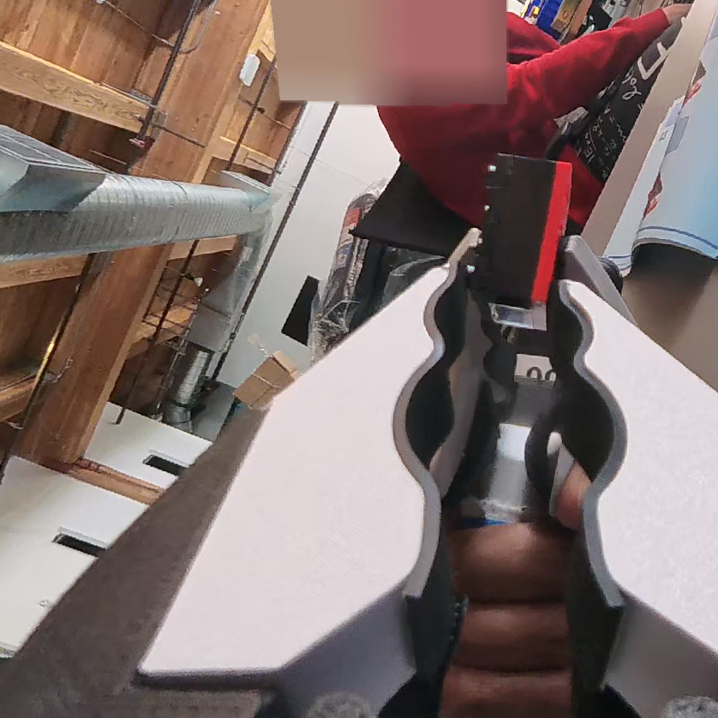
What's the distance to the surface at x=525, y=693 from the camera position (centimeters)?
20.0 centimeters
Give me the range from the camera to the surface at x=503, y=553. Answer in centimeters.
20.5 centimeters
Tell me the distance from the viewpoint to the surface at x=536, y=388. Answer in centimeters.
25.3 centimeters
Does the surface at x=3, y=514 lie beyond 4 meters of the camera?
yes
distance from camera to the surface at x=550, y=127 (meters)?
1.319 meters
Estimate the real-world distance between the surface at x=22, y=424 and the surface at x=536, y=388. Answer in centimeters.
594.5 centimeters
